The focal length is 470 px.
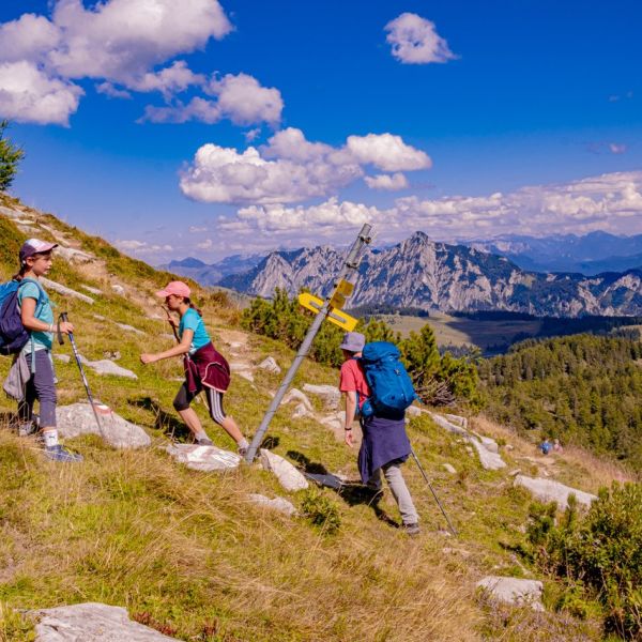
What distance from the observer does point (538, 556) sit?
25.7ft

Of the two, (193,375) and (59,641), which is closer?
(59,641)

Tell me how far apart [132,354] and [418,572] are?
10.3 meters

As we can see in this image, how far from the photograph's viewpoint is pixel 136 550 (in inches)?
159

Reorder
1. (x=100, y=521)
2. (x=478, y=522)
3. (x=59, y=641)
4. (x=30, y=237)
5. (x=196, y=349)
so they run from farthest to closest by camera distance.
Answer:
(x=30, y=237) > (x=478, y=522) > (x=196, y=349) > (x=100, y=521) > (x=59, y=641)

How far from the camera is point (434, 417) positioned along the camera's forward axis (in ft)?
54.1

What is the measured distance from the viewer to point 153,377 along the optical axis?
1230 centimetres

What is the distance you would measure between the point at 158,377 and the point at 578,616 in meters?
10.2

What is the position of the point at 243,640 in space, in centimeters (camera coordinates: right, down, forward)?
(-58, 239, 355)

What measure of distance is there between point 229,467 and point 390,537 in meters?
2.56

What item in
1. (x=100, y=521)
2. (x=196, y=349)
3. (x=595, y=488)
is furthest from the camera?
(x=595, y=488)

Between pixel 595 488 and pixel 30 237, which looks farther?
pixel 30 237

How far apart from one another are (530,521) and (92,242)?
87.5 ft

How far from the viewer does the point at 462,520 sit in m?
9.37

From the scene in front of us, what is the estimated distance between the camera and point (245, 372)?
16.5 meters

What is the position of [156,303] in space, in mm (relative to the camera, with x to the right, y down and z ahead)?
(-8062, -867, 23281)

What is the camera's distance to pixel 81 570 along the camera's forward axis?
3764 millimetres

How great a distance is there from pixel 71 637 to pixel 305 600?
1952 mm

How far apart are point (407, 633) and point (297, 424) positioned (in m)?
8.58

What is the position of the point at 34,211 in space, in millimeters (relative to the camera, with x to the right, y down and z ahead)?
(-17793, -6818, 29484)

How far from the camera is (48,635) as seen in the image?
285 cm

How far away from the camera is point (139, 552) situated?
13.2ft

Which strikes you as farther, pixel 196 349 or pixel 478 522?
pixel 478 522
